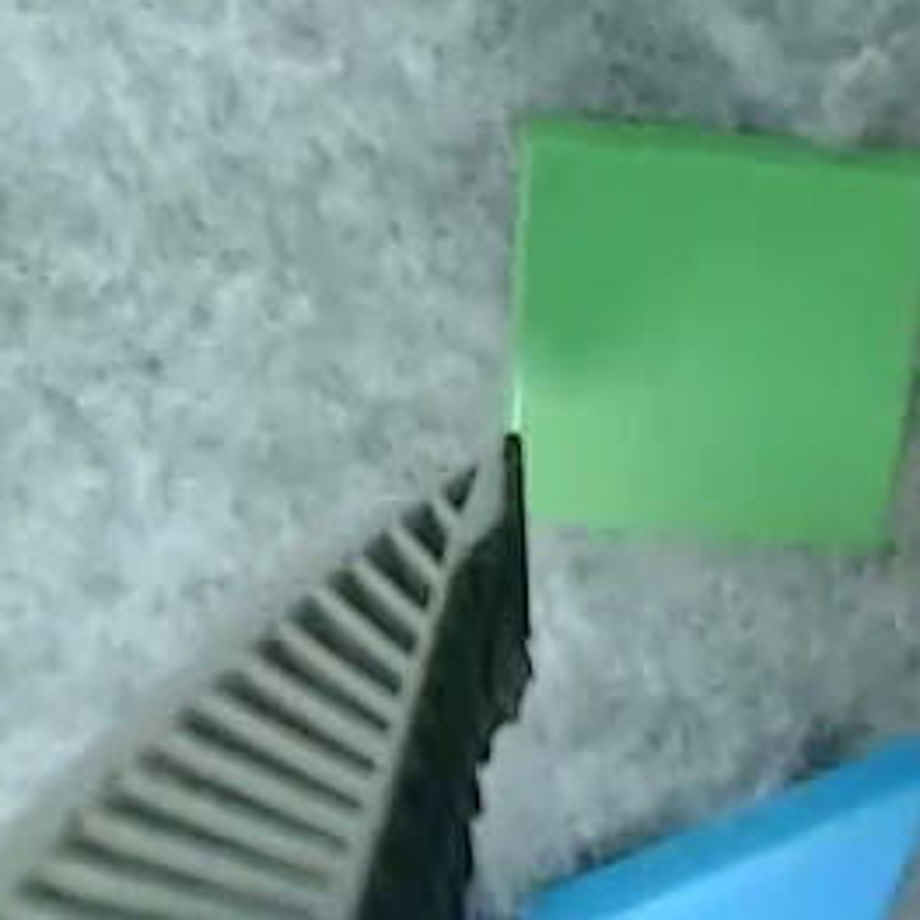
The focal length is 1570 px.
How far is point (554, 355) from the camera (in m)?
0.142
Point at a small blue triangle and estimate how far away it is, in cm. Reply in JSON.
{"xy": [757, 907], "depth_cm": 15.9}
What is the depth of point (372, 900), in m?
0.086
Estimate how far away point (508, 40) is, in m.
0.141
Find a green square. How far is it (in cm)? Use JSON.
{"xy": [718, 292], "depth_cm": 14.0}
